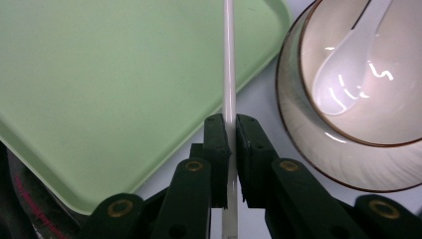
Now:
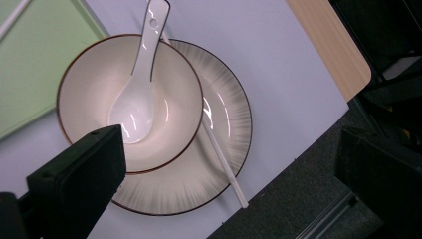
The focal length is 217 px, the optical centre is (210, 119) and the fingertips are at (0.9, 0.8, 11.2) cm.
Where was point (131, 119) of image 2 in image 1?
[338, 86]
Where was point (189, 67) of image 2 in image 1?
out of view
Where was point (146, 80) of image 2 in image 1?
[370, 32]
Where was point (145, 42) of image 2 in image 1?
out of view
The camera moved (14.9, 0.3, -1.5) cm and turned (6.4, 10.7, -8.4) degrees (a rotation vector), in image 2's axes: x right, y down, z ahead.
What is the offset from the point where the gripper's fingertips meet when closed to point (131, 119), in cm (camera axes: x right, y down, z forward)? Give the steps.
Match in image 1: (338, 86)
Lens distortion: small
Without the rotation = (338, 86) rotated by (-6.4, -10.7, 8.4) degrees = (289, 127)
Disparity in x = 289 - 131 = 158 px
Pixels from centre = 289 - 210 = 79 px
Depth = (focal length * move right - pixels from centre * move ahead) / disparity = (217 * 14.9 - 79 * (-1.5)) / 158 = (3233.3 - (-118.5)) / 158 = 3351.8 / 158 = 21.2 cm
Right of the camera = (x - centre x) * depth / focal length = (131 - 210) * 21.2 / 217 = -7.7 cm
Down from the camera = (y - centre y) * depth / focal length = (119 - 119) * 21.2 / 217 = 0.0 cm
Offset = (right, down, depth) - fingertips = (-7.7, 0.0, 21.2) - (0.9, 0.8, 11.2) = (-8.6, -0.8, 10.0) cm
Between the fingers? no
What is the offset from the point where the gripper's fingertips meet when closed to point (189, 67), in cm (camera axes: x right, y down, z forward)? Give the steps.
Match in image 1: out of view, so can't triangulate
Depth by eye: about 18.7 cm
Right of the camera = (x - centre x) * depth / focal length = (189 - 210) * 18.7 / 217 = -1.8 cm
Down from the camera = (y - centre y) * depth / focal length = (67 - 119) * 18.7 / 217 = -4.5 cm
Offset = (right, down, depth) - fingertips = (-1.8, -4.5, 18.7) - (0.9, 0.8, 11.2) = (-2.7, -5.3, 7.5) cm
Between the fingers? no
